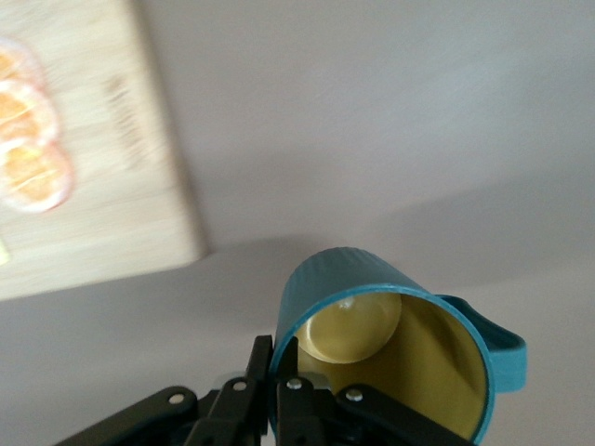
closer to viewer the spot at pixel 492,106 vs the spot at pixel 203,295 = spot at pixel 492,106
the spot at pixel 469,334 distance from lens (millimetres) = 146
the spot at pixel 61,360 observed depth (millimetres) = 351
far object the spot at pixel 557,142 vs the spot at pixel 152,306 = spot at pixel 152,306
straight-line distance the spot at pixel 557,142 to the spot at pixel 50,386 (millimetres) = 513
